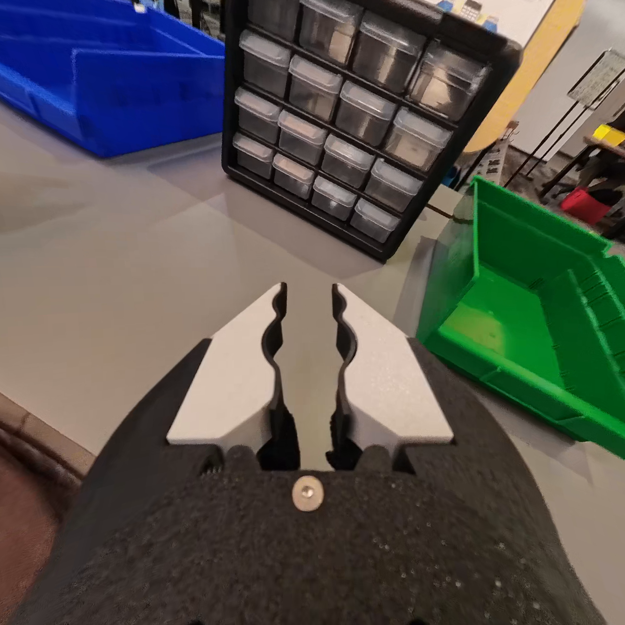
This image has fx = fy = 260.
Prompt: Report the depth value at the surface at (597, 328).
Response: approximately 12.2 inches

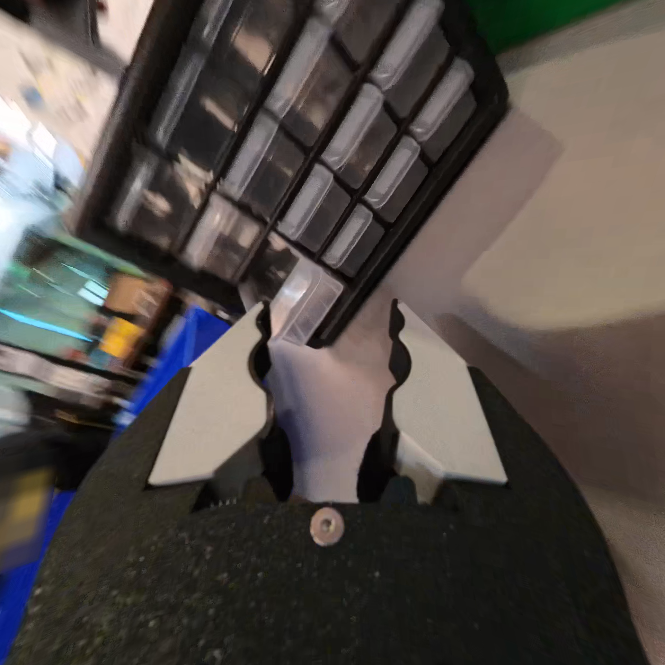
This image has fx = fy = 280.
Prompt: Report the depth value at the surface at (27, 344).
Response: approximately 178.1 inches

